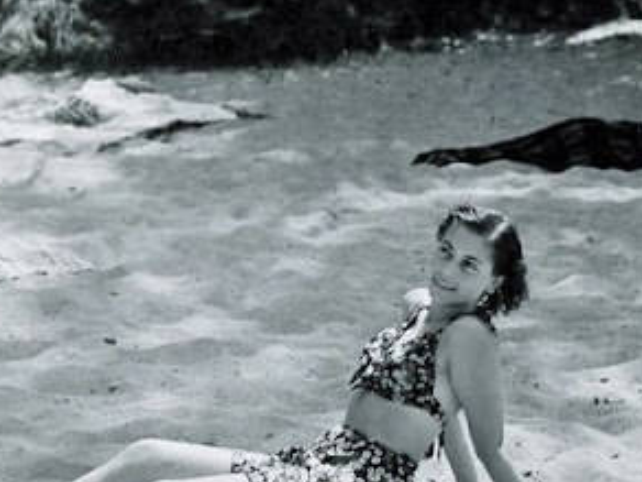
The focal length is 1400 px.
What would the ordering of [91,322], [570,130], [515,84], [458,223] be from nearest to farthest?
[458,223] < [91,322] < [570,130] < [515,84]

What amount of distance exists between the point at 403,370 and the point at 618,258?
264 centimetres

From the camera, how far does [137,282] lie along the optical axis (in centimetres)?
557

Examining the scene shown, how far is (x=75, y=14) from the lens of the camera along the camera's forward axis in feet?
32.9

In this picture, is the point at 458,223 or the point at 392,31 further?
the point at 392,31

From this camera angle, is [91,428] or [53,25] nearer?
[91,428]

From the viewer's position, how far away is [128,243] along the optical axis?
605 cm

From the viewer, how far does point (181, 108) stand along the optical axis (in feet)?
27.3

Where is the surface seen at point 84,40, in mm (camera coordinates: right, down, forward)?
(-1669, -1412, 9881)

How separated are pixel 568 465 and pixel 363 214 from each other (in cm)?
258

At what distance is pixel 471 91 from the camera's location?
8959mm

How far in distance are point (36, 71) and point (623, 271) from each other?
5.18 meters

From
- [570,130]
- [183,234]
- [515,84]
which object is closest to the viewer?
[183,234]

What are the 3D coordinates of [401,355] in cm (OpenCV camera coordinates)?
(20, 28, 345)

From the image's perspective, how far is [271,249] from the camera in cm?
594

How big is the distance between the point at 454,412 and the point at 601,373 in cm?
131

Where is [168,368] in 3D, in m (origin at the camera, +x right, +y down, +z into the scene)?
(-0.52, 0.43, 4.74)

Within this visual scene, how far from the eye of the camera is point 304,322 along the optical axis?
517 cm

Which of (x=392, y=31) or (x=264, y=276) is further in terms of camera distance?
(x=392, y=31)

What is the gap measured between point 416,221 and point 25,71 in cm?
419

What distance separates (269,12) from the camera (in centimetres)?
1012

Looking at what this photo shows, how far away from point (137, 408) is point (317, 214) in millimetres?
2216

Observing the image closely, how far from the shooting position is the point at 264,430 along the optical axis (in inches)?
166
